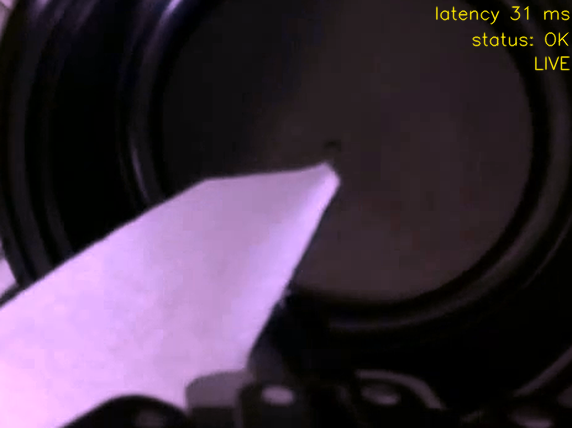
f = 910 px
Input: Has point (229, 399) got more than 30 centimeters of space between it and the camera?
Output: nope
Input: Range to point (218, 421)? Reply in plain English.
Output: Somewhere near 12.8 centimeters.
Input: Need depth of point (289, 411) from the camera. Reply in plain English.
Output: The camera is 12.4 centimeters from point (289, 411).
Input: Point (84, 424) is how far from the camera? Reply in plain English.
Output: I'd say 11.6 centimeters.
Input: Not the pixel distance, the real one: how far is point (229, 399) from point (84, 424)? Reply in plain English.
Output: I'd say 2.4 centimeters.
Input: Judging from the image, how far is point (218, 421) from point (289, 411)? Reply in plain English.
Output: Around 1.1 centimeters.
